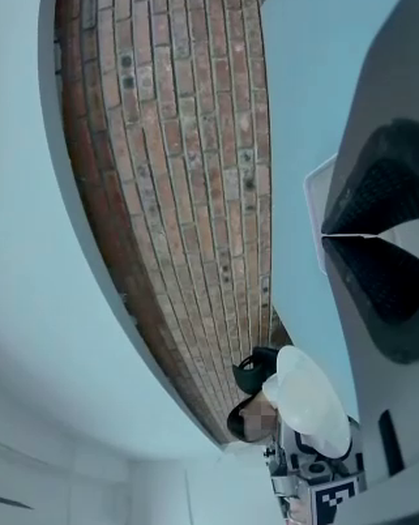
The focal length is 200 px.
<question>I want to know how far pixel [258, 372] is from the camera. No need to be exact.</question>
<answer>0.94 metres</answer>
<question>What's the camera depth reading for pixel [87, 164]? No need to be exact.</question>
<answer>0.56 metres</answer>
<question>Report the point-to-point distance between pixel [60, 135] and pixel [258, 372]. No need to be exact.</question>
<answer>1.27 metres</answer>
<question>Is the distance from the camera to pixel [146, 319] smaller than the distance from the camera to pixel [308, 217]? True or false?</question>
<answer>false</answer>
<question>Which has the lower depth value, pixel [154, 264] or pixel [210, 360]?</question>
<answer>pixel [154, 264]</answer>
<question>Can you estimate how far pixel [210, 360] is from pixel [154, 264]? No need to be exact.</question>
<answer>0.79 metres</answer>
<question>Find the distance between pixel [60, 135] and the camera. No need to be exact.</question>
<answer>0.45 metres</answer>
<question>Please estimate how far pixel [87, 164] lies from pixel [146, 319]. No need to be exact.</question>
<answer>0.73 metres</answer>
